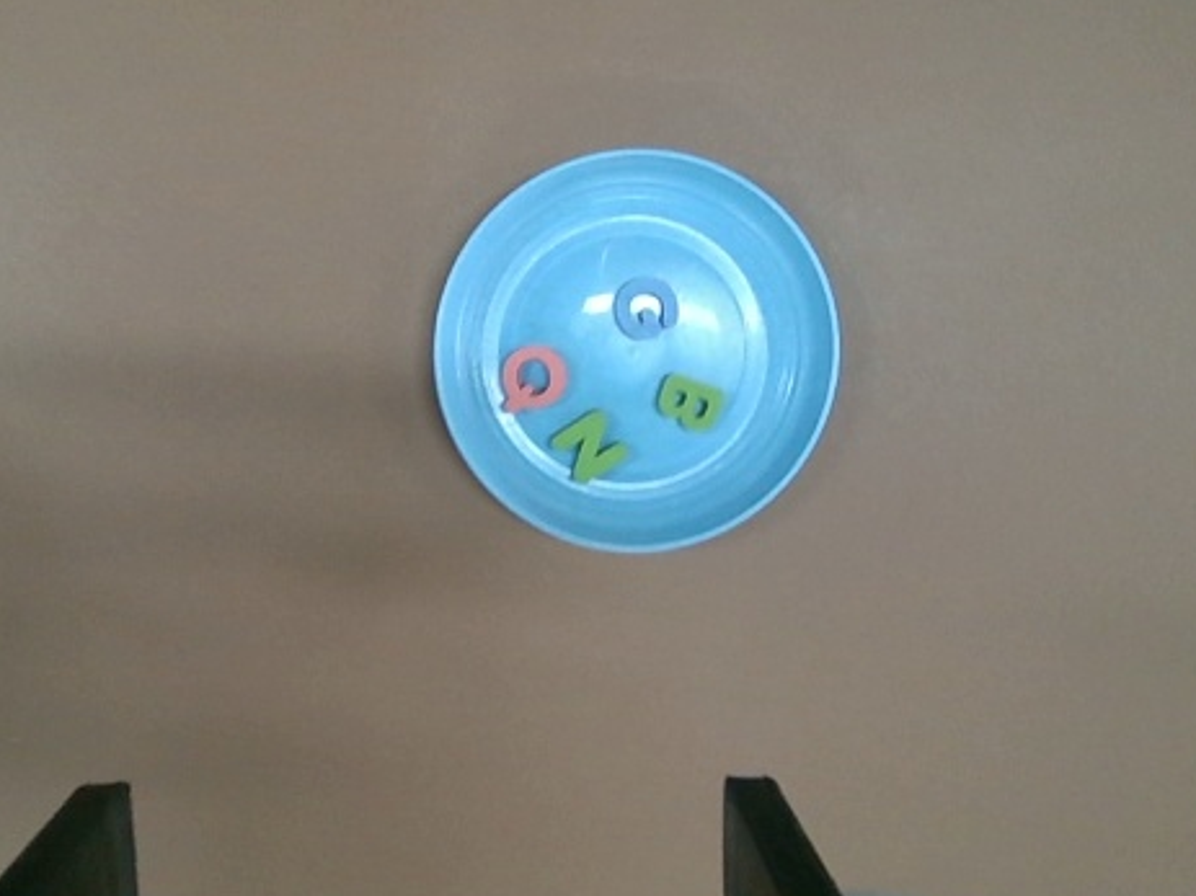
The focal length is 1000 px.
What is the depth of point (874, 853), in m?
0.53
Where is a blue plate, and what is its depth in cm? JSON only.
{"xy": [639, 318], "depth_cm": 50.7}
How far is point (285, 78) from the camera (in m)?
0.52
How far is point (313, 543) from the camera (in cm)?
53.8
